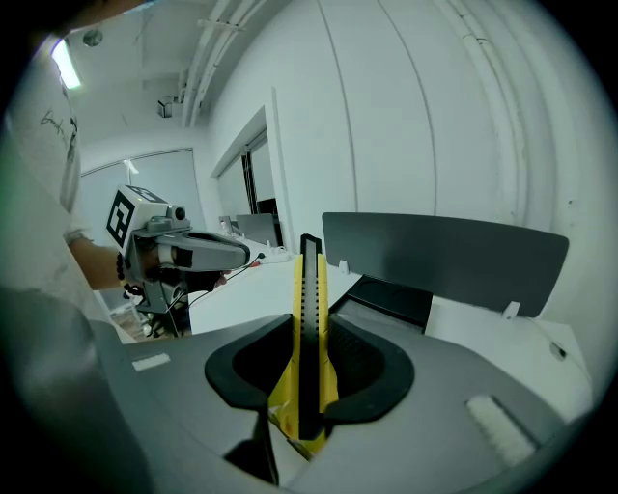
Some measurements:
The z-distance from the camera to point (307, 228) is 840 millimetres.
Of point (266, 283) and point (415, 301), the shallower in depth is point (415, 301).
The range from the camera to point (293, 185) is 817 millimetres.
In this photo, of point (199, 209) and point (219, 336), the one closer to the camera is point (219, 336).
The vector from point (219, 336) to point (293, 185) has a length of 853 millimetres.
